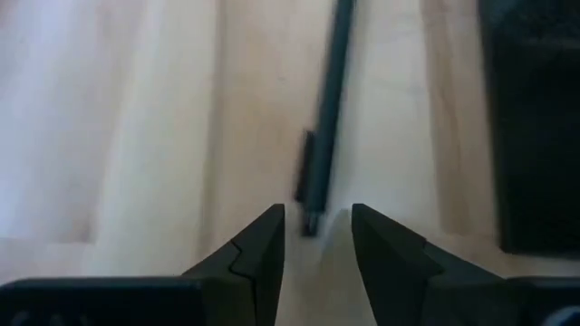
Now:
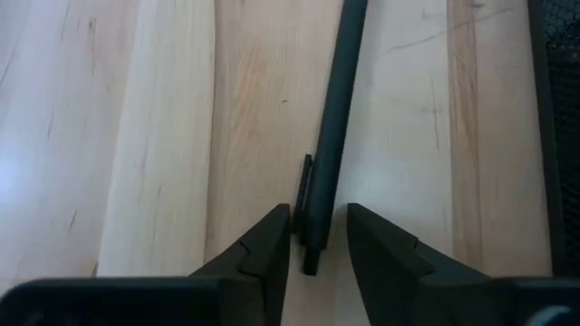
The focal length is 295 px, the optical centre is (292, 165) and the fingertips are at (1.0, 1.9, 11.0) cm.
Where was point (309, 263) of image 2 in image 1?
[307, 225]
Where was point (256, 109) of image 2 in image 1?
[254, 87]
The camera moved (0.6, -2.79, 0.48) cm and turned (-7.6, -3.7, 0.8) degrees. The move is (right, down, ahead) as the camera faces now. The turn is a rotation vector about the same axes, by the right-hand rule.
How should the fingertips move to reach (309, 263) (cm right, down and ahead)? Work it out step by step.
In image 1: (307, 225)
Lens distortion: small
With the camera's turn undone = (307, 225) rotated by (7.6, 3.7, -0.8) degrees = (326, 185)
Shift in y = 185 - 263 = -78 px
Pixels from centre = 185 - 165 = 20 px
Depth = (focal length * move down - pixels from centre * move ahead) / shift = (295 * (-2.79) - 20 * 0.48) / (-78) = (-823.05 - 9.6) / (-78) = -832.65 / (-78) = 10.7 cm
Right of the camera = (x - centre x) * depth / focal length = (309 - 292) * 10.7 / 295 = 0.6 cm
Down from the camera = (y - centre y) * depth / focal length = (263 - 165) * 10.7 / 295 = 3.6 cm
Offset = (right, down, depth) - fingertips = (0.6, 3.6, 10.7) - (1.0, 1.9, 11.0) = (-0.4, 1.7, -0.3) cm
Between the fingers? maybe
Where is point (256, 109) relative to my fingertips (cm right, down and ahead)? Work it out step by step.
In image 1: (254, 87)
Lens distortion: small
With the camera's turn undone = (254, 87) rotated by (7.6, 3.7, -0.8) degrees = (271, 44)
Shift in y = 44 - 109 = -65 px
Pixels from centre = 44 - 165 = -121 px
Depth = (focal length * move down - pixels from centre * move ahead) / shift = (295 * (-2.79) - (-121) * 0.48) / (-65) = (-823.05 - (-58.08)) / (-65) = -764.97 / (-65) = 11.8 cm
Right of the camera = (x - centre x) * depth / focal length = (256 - 292) * 11.8 / 295 = -1.4 cm
Down from the camera = (y - centre y) * depth / focal length = (109 - 165) * 11.8 / 295 = -2.2 cm
Offset = (right, down, depth) - fingertips = (-1.4, -2.2, 11.8) - (1.0, 1.9, 11.0) = (-2.4, -4.1, 0.8) cm
Between the fingers? no
